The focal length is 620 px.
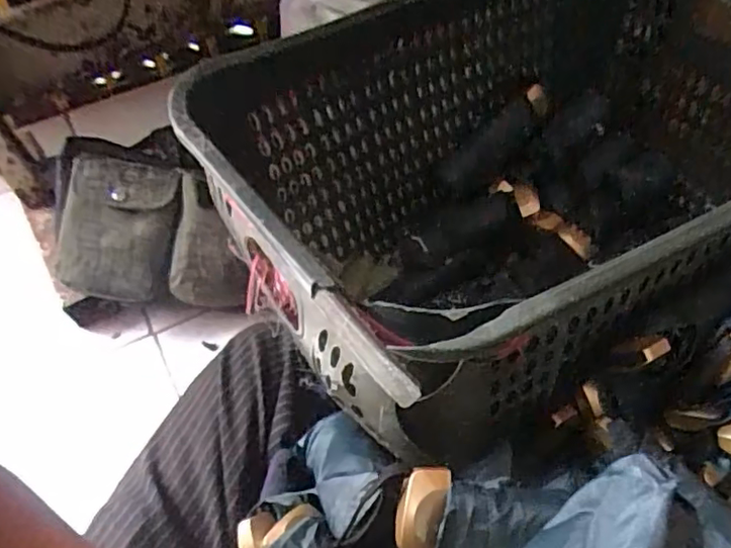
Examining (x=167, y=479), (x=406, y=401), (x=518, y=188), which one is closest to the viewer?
(x=406, y=401)

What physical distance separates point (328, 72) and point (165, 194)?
0.26 metres

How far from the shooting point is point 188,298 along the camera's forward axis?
763 mm

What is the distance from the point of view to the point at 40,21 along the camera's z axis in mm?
878

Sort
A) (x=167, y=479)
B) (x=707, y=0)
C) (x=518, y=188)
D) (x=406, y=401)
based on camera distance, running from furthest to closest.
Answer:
(x=518, y=188) → (x=707, y=0) → (x=167, y=479) → (x=406, y=401)

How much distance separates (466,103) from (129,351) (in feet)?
2.22

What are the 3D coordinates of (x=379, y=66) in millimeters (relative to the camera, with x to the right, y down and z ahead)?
(20, -208, 657)

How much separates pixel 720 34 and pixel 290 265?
522 mm

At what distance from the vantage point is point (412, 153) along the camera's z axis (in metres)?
0.75

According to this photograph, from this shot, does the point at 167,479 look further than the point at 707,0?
No

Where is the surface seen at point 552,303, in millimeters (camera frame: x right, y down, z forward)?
(117, 19, 368)

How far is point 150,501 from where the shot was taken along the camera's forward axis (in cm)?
53.3

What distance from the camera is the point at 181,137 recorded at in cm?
49.6

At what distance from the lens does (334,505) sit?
1.423 ft

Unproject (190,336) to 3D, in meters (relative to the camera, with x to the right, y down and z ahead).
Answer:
(-0.214, 0.083, 0.803)

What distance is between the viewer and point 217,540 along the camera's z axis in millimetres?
533

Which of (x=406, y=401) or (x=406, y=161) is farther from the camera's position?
(x=406, y=161)

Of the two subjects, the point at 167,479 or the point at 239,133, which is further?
the point at 239,133

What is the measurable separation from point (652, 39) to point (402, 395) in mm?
569

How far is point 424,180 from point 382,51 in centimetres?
16.9

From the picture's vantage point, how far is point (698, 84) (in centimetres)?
66.5

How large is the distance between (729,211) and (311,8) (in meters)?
0.56

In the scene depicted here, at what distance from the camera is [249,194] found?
1.469 ft
